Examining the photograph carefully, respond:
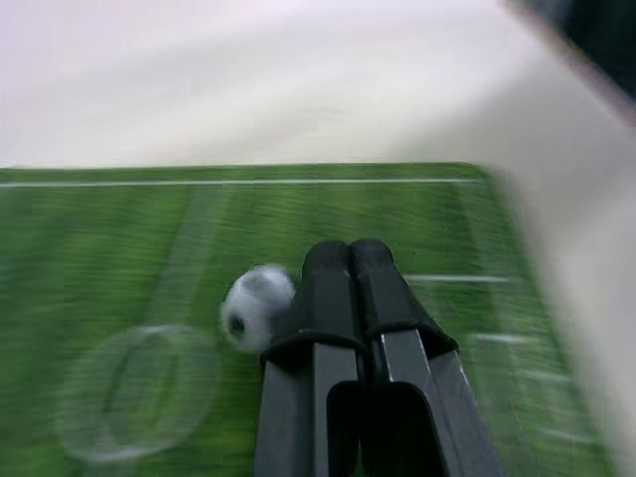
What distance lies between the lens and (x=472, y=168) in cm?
15.7

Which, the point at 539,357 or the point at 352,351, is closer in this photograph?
the point at 352,351

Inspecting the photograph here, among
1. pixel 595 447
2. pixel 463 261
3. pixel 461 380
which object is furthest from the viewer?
pixel 463 261

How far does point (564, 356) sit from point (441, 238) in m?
0.050

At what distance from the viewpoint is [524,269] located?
4.81 inches

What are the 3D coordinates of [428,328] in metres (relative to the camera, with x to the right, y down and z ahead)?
(0.019, 0.015, 0.068)

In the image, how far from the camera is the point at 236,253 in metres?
0.136

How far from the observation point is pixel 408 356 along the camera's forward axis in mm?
64

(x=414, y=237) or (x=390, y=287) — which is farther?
(x=414, y=237)

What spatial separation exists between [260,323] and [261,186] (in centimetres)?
7.6

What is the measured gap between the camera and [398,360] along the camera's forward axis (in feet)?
0.206

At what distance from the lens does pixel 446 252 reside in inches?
5.06

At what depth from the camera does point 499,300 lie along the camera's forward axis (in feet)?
0.374

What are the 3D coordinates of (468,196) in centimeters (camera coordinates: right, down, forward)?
(5.7, -1.6, 14.8)

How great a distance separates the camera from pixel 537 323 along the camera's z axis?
109mm

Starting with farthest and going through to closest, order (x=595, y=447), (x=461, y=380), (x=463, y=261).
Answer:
1. (x=463, y=261)
2. (x=595, y=447)
3. (x=461, y=380)

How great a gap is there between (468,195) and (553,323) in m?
0.057

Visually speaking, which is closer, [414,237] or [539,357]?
[539,357]

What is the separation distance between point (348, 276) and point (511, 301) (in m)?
0.061

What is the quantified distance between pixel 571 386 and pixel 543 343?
1.2 cm

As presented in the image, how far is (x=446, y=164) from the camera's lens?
16.0 cm

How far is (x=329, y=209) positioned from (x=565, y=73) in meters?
0.172

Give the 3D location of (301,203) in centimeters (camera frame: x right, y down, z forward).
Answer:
(-0.6, -1.4, 15.1)
